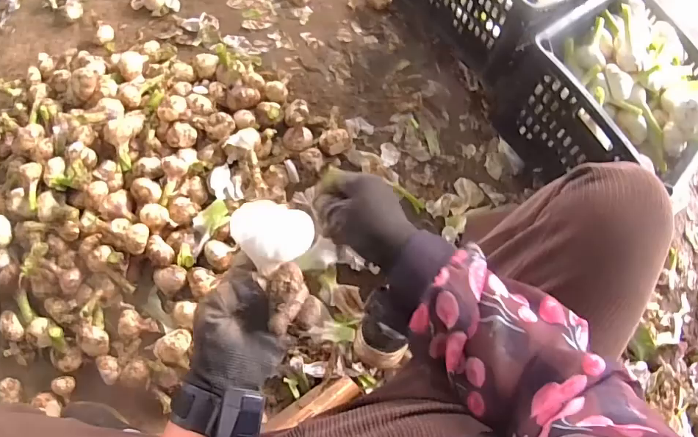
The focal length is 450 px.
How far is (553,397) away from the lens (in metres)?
0.297

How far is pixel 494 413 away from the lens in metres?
0.337

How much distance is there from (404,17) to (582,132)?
49.7 cm

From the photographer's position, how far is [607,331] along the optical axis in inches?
15.53

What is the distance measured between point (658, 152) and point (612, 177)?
42.8cm

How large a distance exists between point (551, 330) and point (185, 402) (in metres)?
0.306

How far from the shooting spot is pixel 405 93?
88.5 cm

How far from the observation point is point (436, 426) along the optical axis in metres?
0.335

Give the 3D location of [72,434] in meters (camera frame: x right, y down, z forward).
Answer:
(-0.237, 0.188, 0.309)

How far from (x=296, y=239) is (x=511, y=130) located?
564mm

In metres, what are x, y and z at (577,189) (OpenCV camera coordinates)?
(0.236, -0.034, 0.421)

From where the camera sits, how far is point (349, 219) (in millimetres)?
448

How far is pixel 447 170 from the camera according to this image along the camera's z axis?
83.7 cm

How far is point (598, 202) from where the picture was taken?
15.73 inches

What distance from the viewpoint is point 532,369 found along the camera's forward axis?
32.4 cm

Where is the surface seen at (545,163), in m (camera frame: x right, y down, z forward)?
(0.347, -0.101, 0.739)
